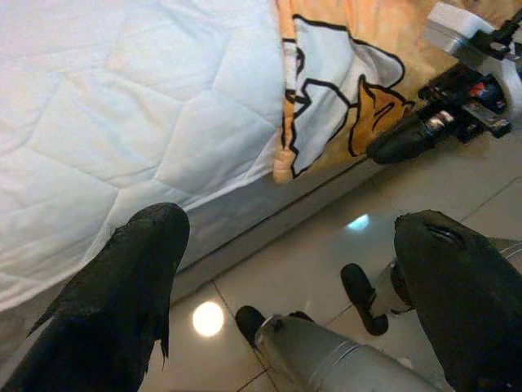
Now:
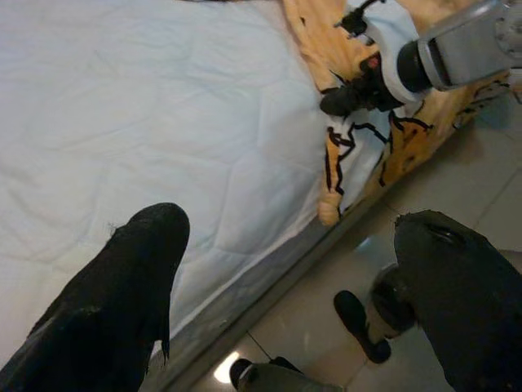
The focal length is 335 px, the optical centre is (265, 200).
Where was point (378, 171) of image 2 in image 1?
[344, 138]
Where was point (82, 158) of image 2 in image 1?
[36, 70]
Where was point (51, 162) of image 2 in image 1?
[4, 68]
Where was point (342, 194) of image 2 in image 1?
[296, 154]
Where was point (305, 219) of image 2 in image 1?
[258, 171]
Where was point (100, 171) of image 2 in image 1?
[51, 85]
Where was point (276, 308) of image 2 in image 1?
[245, 264]
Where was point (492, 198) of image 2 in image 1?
[485, 195]
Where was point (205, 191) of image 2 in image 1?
[151, 122]
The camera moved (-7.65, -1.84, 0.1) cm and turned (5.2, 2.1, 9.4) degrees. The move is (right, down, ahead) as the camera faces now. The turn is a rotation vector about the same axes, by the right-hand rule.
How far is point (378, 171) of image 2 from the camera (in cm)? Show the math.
Match in image 1: (344, 138)
Lens distortion: small
With the camera's turn undone = (344, 138) rotated by (-5.2, -2.1, -9.4) degrees = (322, 158)
Disparity in x = 322 - 378 = -56 px
Pixels from centre = 322 - 265 = 57 px
Depth = (focal length * move right - pixels from centre * move ahead) / disparity = (335 * (-7.65) - 57 * 0.1) / (-56) = (-2562.75 - 5.7) / (-56) = -2568.45 / (-56) = 45.9 cm
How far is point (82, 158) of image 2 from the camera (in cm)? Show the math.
Match in image 1: (36, 70)
Lens distortion: small
With the camera's turn undone = (36, 70) rotated by (-5.2, -2.1, -9.4) degrees = (8, 140)
Disparity in x = 8 - 82 = -74 px
Pixels from centre = 8 - 265 = -257 px
Depth = (focal length * move right - pixels from centre * move ahead) / disparity = (335 * (-7.65) - (-257) * 0.1) / (-74) = (-2562.75 - (-25.7)) / (-74) = -2537.05 / (-74) = 34.3 cm
